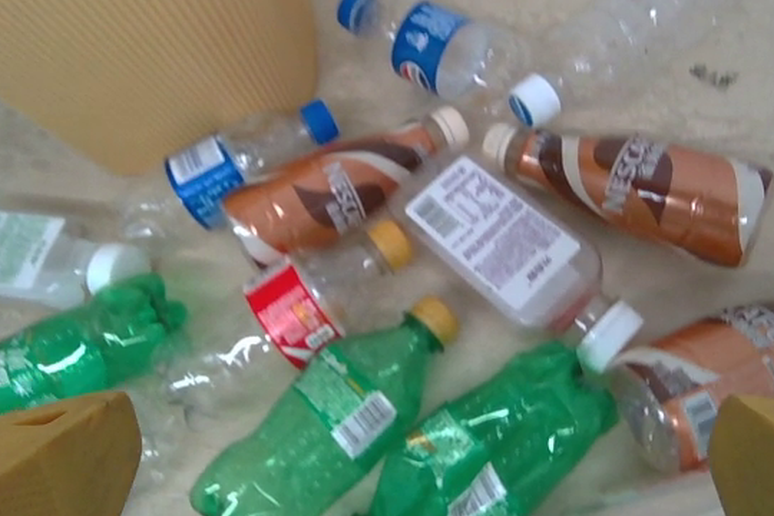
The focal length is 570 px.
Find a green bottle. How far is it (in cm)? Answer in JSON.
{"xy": [351, 407], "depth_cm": 27.8}
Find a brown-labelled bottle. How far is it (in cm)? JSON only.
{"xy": [685, 198], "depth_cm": 29.3}
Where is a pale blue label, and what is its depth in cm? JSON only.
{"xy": [430, 26], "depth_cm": 37.9}
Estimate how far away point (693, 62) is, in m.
0.40
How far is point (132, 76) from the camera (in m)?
0.34
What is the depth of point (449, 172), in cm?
34.6
